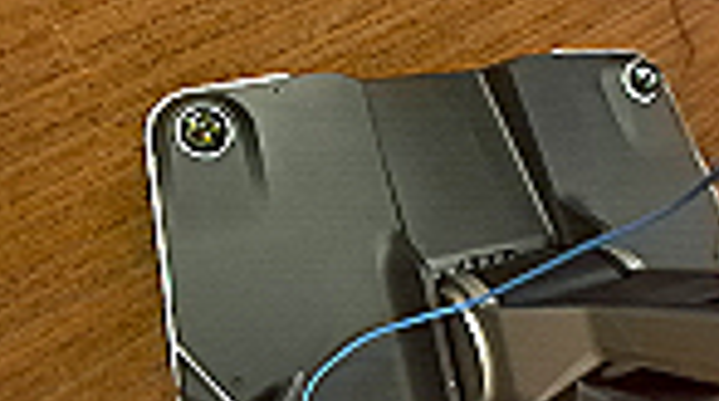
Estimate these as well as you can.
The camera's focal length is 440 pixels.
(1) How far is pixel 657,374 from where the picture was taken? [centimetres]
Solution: 27.2
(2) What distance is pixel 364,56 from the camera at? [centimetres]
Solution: 57.6
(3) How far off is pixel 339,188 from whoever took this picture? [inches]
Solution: 17.7
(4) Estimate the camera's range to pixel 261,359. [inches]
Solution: 15.4
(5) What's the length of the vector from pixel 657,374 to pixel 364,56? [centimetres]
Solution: 46.1
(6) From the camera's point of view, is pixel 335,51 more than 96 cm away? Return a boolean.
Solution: false
